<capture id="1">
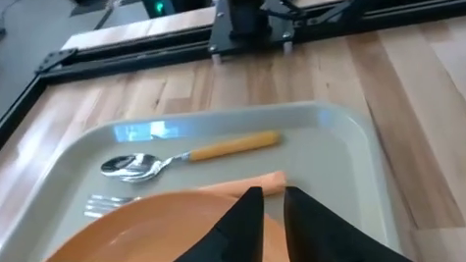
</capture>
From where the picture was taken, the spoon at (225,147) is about 34.5 cm away.
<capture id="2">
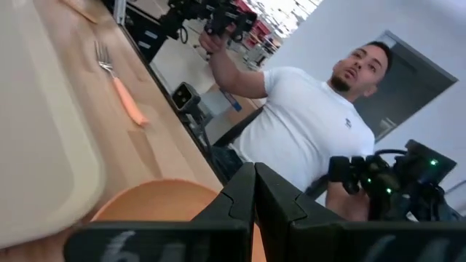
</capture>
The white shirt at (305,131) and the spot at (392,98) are 262.0 cm apart.
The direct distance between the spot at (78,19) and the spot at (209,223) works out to 58.9 cm.
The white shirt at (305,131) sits 68.2 cm from the camera.
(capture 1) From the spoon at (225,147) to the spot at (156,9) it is 216.2 cm.
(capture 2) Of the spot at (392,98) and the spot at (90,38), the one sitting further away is the spot at (392,98).
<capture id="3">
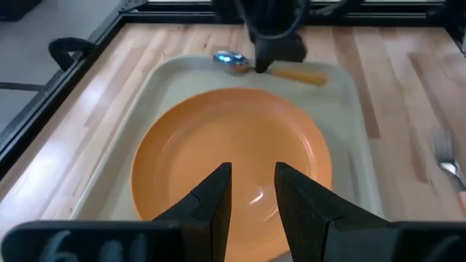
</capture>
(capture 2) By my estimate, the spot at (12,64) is 27.9 cm from the camera.
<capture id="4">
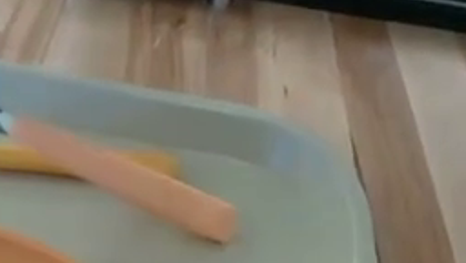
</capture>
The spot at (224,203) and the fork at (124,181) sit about 5.1 cm from each other.
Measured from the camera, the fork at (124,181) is 28.7 cm away.
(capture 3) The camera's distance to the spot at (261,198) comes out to 29.3 cm.
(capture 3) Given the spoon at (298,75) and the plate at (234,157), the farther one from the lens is the spoon.
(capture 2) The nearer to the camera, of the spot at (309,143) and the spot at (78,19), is the spot at (78,19).
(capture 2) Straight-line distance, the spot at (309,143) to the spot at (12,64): 63.6 cm.
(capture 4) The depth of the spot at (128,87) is 31.8 cm.
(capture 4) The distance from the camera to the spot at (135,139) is 31.8 cm.
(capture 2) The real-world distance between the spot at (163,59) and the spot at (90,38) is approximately 264.6 cm.
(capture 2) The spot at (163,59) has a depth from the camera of 292.2 cm.
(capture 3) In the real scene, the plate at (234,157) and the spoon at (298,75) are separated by 19.9 cm, point to point.
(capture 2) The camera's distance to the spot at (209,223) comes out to 3.5 cm.
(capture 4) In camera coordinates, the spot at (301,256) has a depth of 28.3 cm.
